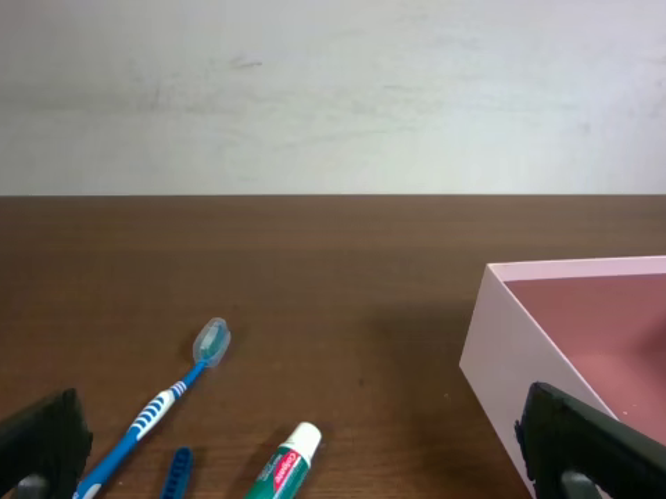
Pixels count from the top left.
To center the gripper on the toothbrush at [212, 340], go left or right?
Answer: left
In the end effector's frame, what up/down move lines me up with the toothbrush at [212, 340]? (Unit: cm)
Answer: 13.6 centimeters down
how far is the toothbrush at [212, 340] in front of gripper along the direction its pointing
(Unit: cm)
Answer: 20.2 centimeters
